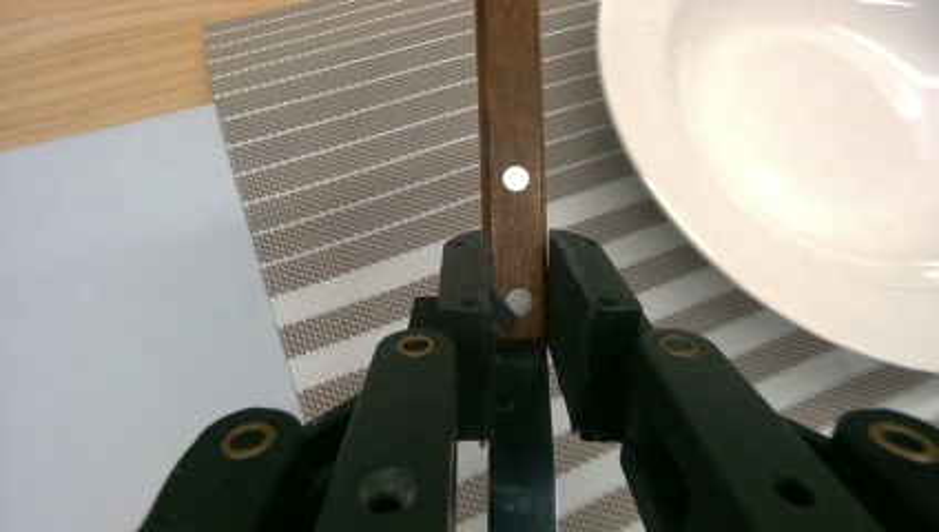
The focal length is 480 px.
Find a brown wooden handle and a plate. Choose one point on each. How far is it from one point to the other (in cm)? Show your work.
Brown wooden handle: pixel (523, 240), depth ~ 10.4 cm
Plate: pixel (771, 94), depth ~ 20.8 cm
Offset across the image ~ 13.9 cm
Depth offset = 20.8 - 10.4 = 10.4 cm
Straight-line distance = sqrt(offset across the image**2 + depth offset**2) = sqrt(13.9**2 + 10.4**2) = 17.4 cm
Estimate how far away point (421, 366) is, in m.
0.069
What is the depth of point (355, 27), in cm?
21.3
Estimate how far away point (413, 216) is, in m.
0.182
